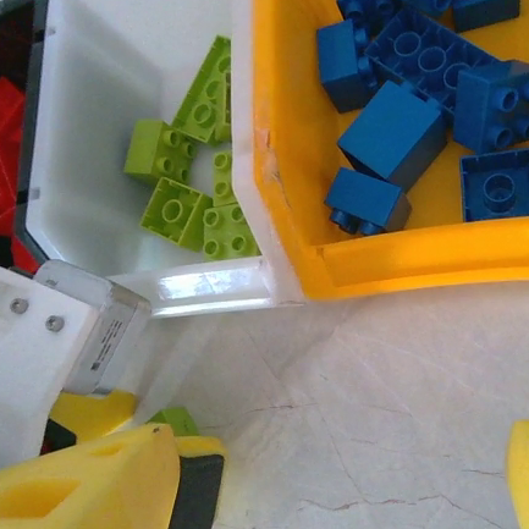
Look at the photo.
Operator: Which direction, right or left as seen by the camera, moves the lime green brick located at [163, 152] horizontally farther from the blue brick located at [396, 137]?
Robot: Left.
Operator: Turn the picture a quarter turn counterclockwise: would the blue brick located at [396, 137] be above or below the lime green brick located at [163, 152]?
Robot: Above.
